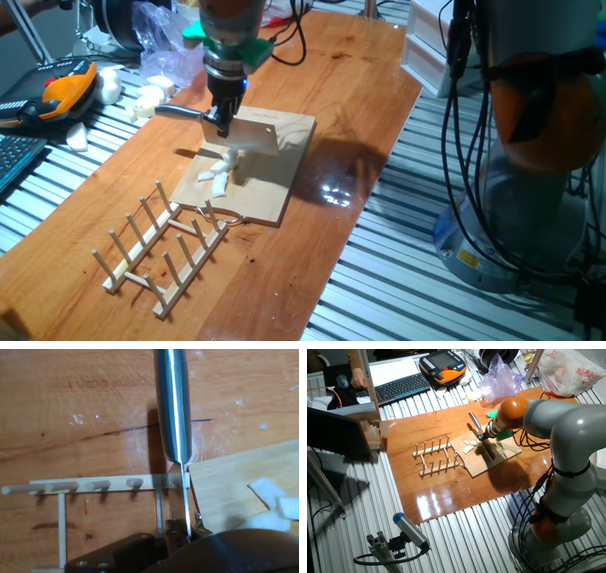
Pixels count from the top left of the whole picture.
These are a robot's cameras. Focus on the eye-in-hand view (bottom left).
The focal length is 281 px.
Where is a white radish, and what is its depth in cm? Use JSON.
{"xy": [283, 508], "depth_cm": 32.4}
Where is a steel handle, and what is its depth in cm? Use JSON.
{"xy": [173, 405], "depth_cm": 17.8}
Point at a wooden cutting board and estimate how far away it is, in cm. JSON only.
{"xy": [238, 473], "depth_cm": 34.9}
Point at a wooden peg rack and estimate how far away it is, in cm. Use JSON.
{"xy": [94, 484], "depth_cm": 36.7}
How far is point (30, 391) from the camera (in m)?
0.408
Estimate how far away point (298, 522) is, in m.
0.336
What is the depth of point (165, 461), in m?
0.380
